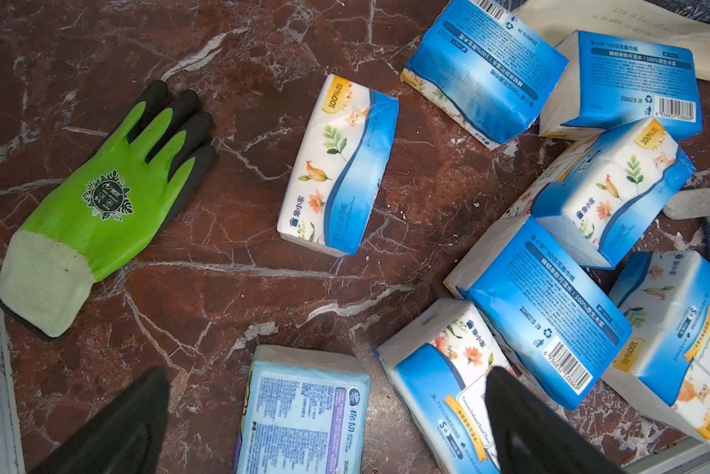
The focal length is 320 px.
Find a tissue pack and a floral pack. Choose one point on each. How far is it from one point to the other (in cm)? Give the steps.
Tissue pack: at (308, 388), depth ≈ 25.8 cm
Floral pack: at (601, 194), depth ≈ 28.0 cm
Offset across the image ≈ 29.4 cm
Depth offset = 28.0 − 25.8 = 2.2 cm
Distance = √(offset across the image² + depth offset²) = √(29.4² + 2.2²) = 29.5 cm
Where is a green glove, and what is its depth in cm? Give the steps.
Location: (98, 219)
Edge pixels: (71, 174), (147, 244)
Apparent size = √((147 − 71)² + (244 − 174)²) = 103 px
Real size ≈ 9.4 cm
Distance = focal length × real size ÷ apparent size = 320 × 9.4 ÷ 103 = 29.2 cm
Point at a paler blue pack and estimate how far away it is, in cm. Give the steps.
Location: (483, 66)
Edge pixels: (432, 26), (539, 112)
Apparent size = √((539 − 432)² + (112 − 26)²) = 137 px
Real size ≈ 12.8 cm
Distance = focal length × real size ÷ apparent size = 320 × 12.8 ÷ 137 = 29.9 cm
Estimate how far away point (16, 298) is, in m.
0.28
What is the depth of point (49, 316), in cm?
28.4
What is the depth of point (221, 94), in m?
0.35
